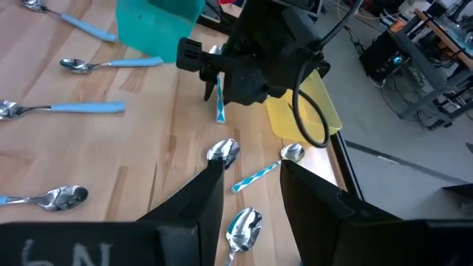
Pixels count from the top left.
measured fingertip distance to the yellow bin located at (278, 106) ... 366 mm.
gripper advance to level with the blue-handled spoon located at (12, 111) ... 177 mm.
the blue-handled spoon located at (12, 111) side relative to gripper (left/right) ... Left.
